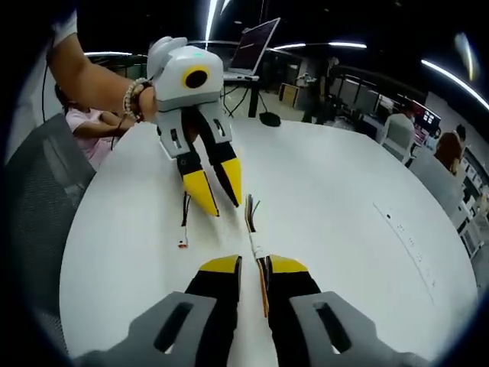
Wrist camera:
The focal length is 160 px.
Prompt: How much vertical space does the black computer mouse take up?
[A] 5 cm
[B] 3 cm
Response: [B]

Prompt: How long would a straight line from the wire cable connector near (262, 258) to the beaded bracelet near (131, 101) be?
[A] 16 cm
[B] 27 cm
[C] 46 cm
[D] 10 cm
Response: [B]

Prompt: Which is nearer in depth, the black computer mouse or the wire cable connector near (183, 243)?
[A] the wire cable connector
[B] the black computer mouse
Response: [A]

